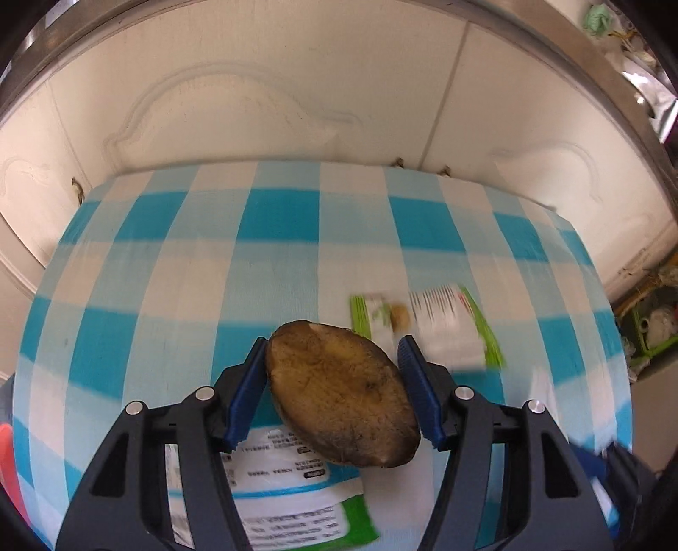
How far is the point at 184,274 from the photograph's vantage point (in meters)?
0.14

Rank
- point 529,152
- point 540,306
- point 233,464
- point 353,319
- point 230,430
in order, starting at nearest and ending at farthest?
point 230,430 < point 233,464 < point 353,319 < point 540,306 < point 529,152

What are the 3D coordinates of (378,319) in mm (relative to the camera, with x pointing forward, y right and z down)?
(139, 23, 23)

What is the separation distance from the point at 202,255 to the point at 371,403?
13.3 cm

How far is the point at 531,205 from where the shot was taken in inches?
9.40

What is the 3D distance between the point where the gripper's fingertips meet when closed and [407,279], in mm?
64

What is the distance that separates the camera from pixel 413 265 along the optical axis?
16.9 centimetres

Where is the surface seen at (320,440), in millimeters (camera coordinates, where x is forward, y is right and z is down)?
(83, -5, 60)

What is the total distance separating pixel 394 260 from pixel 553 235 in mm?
220

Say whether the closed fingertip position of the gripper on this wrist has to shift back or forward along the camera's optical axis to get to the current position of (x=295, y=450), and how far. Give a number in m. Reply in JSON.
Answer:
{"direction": "back", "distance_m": 0.031}

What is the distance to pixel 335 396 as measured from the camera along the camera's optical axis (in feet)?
0.31

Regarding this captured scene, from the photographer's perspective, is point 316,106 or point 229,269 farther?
point 316,106

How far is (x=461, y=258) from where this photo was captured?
0.584ft

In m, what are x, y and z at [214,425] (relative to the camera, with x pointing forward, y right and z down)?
(0.061, -0.035, 0.043)

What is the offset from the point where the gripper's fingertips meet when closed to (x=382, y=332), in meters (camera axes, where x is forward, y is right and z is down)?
(0.003, 0.025, -0.006)

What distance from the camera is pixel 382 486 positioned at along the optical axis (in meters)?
0.09

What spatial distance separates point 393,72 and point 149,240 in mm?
226

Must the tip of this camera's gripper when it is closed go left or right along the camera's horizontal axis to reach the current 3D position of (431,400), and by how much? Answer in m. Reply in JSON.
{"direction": "right", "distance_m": 0.030}

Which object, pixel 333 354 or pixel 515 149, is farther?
pixel 515 149

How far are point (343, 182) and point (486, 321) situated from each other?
155mm

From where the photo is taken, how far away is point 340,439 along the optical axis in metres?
0.08

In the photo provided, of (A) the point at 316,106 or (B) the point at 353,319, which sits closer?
(B) the point at 353,319

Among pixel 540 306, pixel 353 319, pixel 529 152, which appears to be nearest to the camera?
pixel 353 319

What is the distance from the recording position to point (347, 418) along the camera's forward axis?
0.09m

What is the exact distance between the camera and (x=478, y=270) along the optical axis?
17.4cm

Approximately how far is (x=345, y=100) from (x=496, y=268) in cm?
18.2

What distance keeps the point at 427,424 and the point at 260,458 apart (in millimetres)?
77
